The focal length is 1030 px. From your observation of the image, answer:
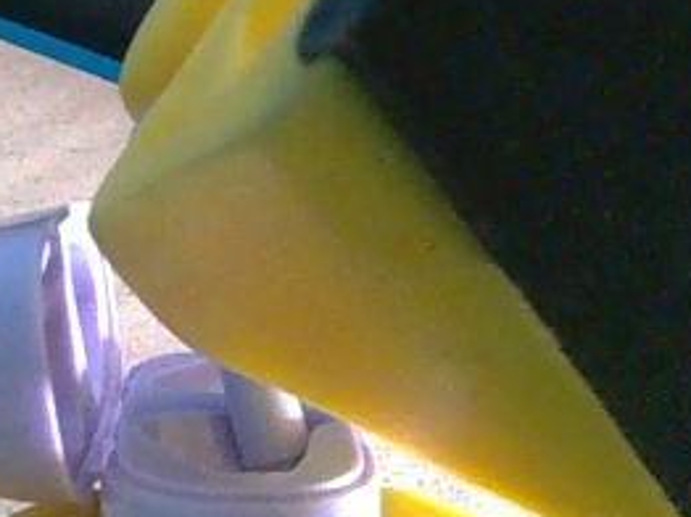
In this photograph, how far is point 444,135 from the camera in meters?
0.039

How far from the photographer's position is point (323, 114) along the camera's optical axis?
4.0 cm

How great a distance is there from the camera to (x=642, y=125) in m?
0.038

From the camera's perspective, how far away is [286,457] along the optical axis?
0.078 meters

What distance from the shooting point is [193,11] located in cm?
7.6

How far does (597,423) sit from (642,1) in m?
0.022

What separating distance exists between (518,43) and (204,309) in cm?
3.4

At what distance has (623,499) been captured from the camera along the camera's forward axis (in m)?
0.054

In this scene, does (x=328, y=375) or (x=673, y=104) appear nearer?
(x=673, y=104)

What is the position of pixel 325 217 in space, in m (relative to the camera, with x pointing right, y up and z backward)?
(-0.001, 0.002, -0.045)

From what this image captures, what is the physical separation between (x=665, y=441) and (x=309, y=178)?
2.1 cm

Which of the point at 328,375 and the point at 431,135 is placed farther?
the point at 328,375

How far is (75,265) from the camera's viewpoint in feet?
0.258

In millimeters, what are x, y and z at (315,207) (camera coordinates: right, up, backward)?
(-1, 2, -45)

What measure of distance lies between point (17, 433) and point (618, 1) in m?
0.049

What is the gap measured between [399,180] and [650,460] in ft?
0.066

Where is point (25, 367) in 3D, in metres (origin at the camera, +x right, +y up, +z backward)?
(-0.021, -0.007, -0.066)

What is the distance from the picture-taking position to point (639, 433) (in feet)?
0.164

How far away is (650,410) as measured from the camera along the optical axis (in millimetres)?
49
